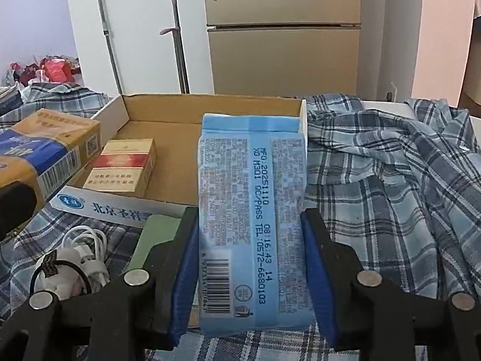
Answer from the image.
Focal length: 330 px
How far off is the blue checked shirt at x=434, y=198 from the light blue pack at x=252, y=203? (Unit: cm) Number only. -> 22.3
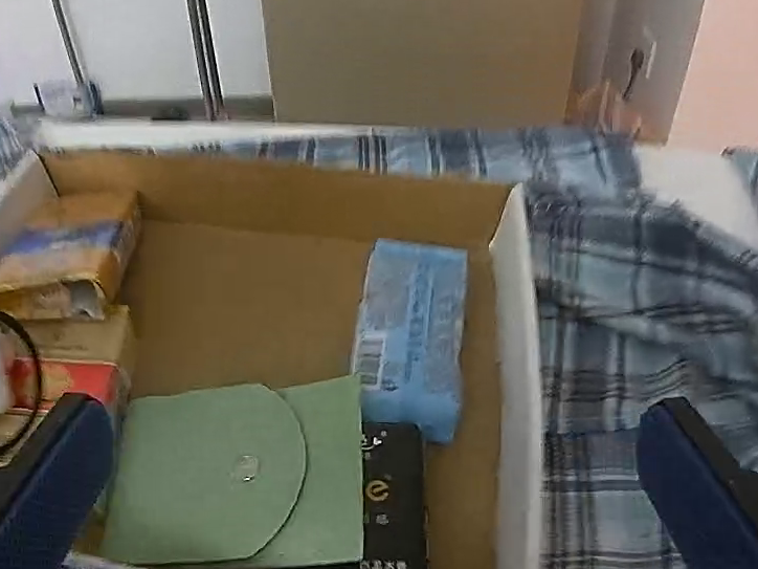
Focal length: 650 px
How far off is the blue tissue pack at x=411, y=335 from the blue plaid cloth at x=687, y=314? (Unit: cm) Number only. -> 12.6
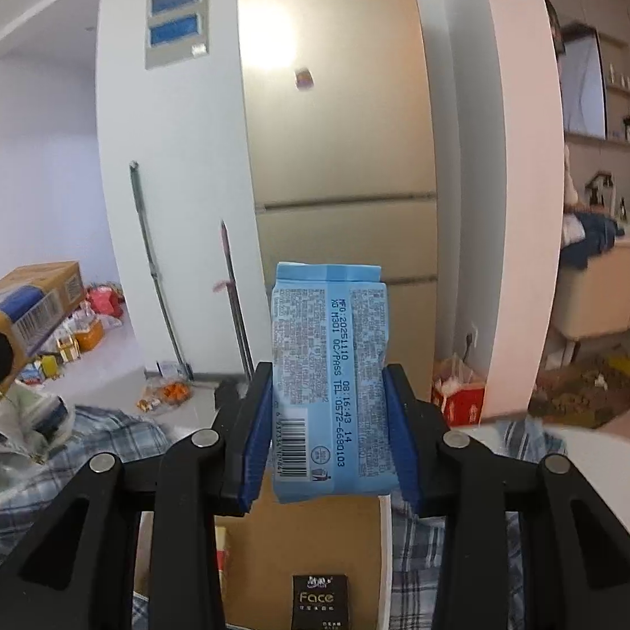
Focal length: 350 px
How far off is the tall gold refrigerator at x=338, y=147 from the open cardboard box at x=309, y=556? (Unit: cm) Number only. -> 90.3
